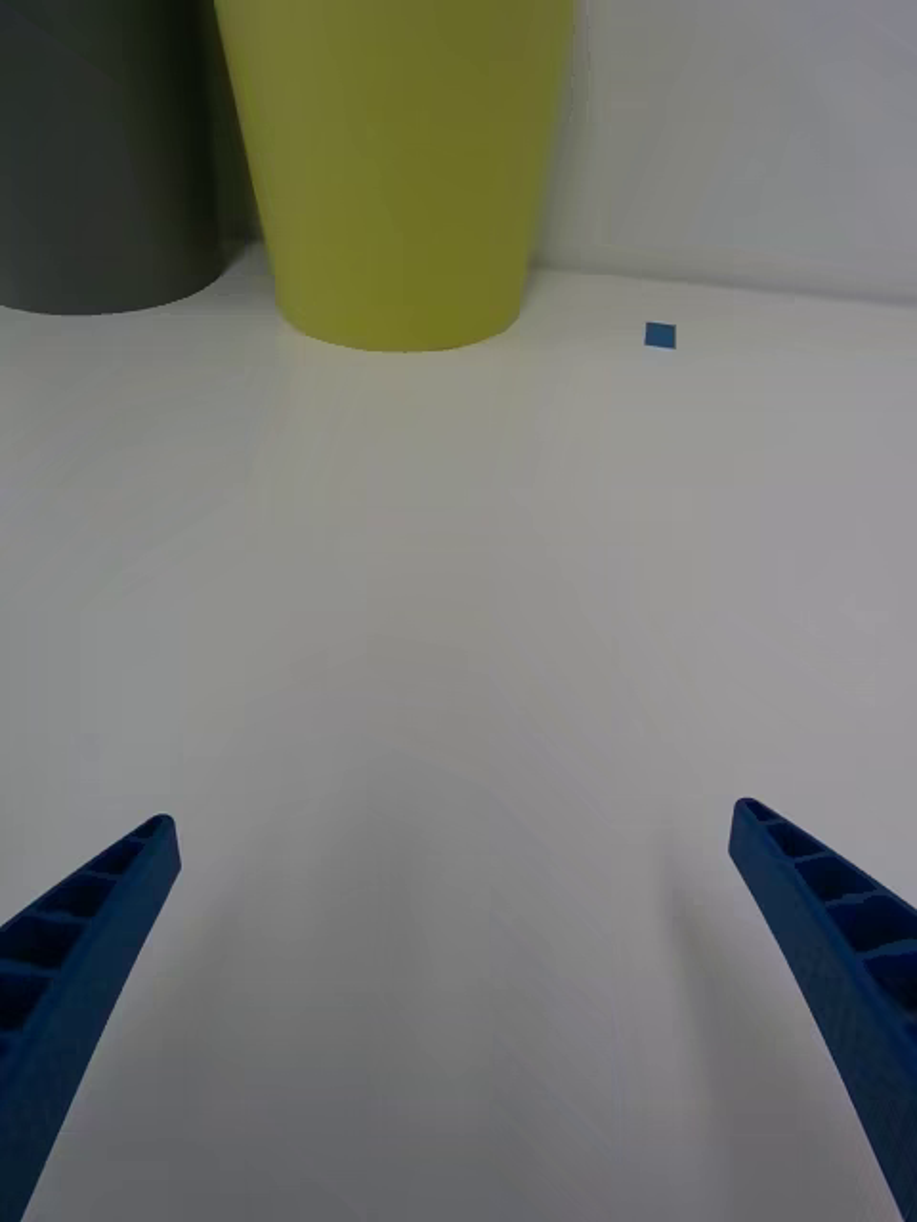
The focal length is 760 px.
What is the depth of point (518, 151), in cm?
38.5
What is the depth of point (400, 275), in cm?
40.7
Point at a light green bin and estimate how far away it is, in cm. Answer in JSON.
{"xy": [404, 161], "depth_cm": 36.5}
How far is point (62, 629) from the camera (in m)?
0.260
